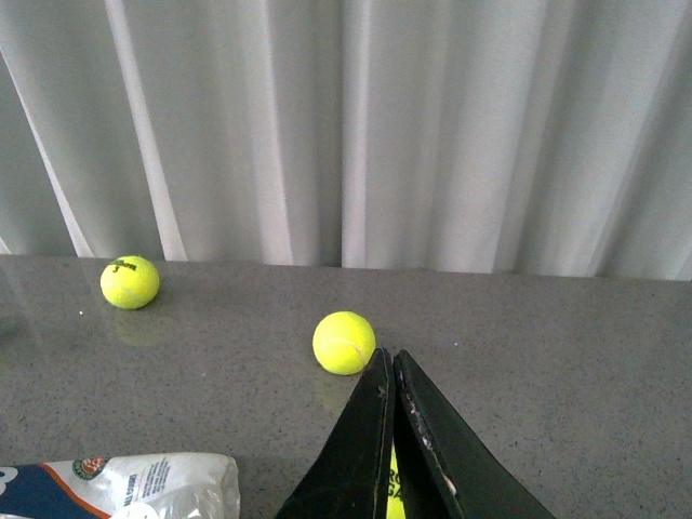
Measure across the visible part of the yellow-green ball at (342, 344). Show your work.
Physical size: about 6.6 cm
Edges: (329, 371), (357, 314)
Size in the image = sqrt((357 - 329)^2 + (371 - 314)^2) = 64 px
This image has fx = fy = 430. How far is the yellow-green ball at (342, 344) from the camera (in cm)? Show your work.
Depth = focal length * physical size / size in the image = 430 * 6.6 / 64 = 44.3 cm
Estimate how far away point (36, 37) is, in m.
0.503
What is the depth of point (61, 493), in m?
0.287
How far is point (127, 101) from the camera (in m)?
0.566
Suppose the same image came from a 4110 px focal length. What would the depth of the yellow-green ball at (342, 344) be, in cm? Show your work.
Depth = focal length * physical size / size in the image = 4110 * 6.6 / 64 = 423.8 cm
